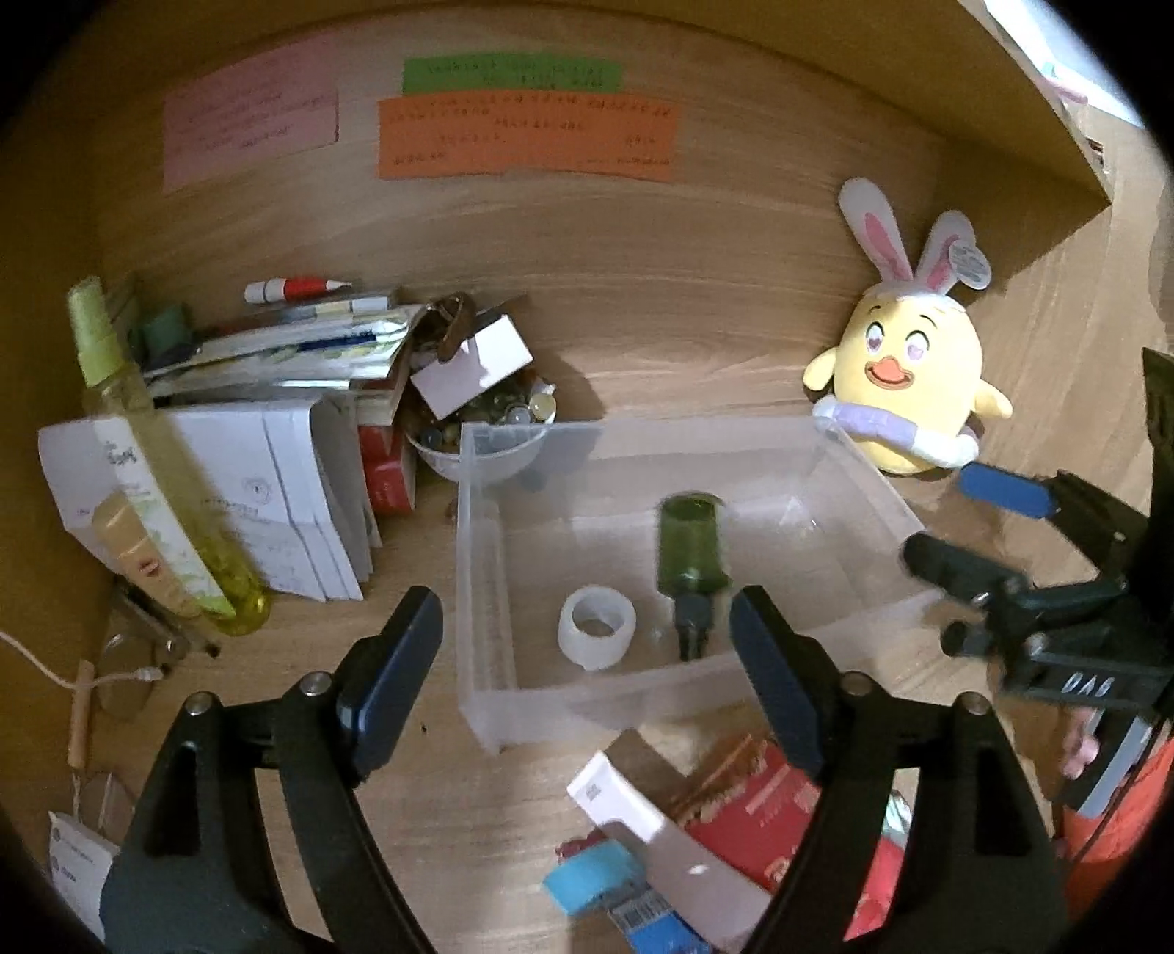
What depth would a depth sensor at the camera report for the tall yellow spray bottle at (x=230, y=597)? In centimeters, please. A rough figure will do. Just the number.
Answer:
19
5 cm wide hole, the white roll at (x=601, y=604) pass or not
Answer:
yes
What's the 3D distance the green bottle at (x=690, y=571) to the yellow chick plush at (x=902, y=369)? In centimeters, please. A rough figure will do. Just the number.
Answer:
27
